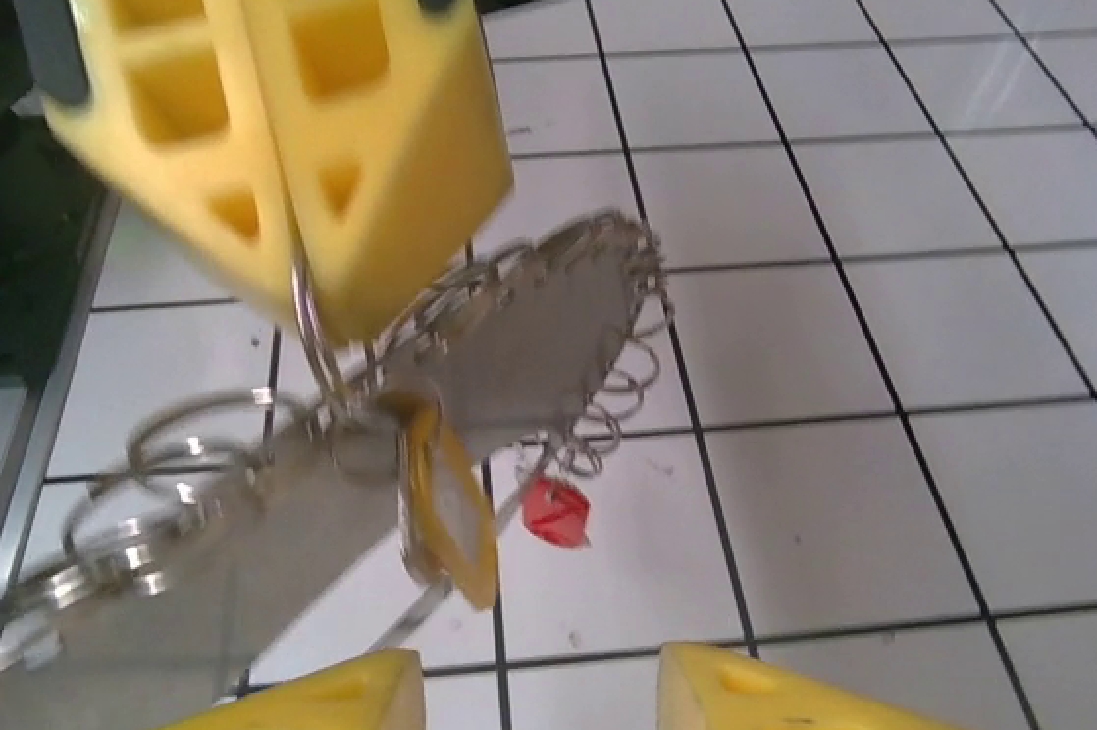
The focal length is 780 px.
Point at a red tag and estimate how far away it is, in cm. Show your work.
Location: (554, 507)
Opposite edges: (523, 508), (588, 515)
Apparent span = sqrt((588 - 523)^2 + (515 - 508)^2) = 65 px
Physical span: about 2.8 cm
Depth = focal length * physical span / apparent span = 780 * 2.8 / 65 = 33.6 cm
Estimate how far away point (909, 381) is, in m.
0.379
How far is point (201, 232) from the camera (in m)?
0.086
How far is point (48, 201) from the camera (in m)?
0.400
